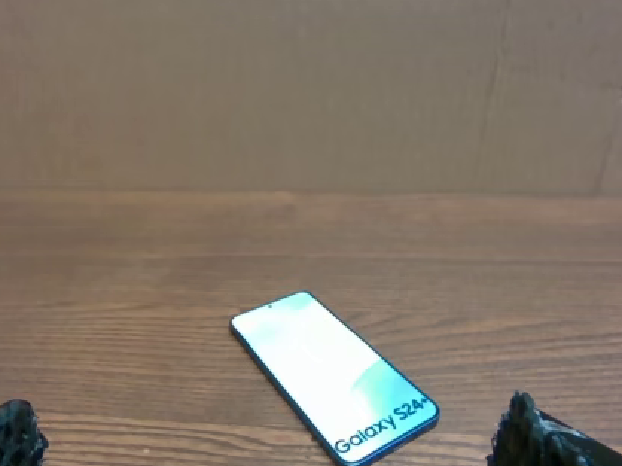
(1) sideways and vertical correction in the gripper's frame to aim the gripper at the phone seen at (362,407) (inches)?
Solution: Move 2.2in to the right and 5.8in down.
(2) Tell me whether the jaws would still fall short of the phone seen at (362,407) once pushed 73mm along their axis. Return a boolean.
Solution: True
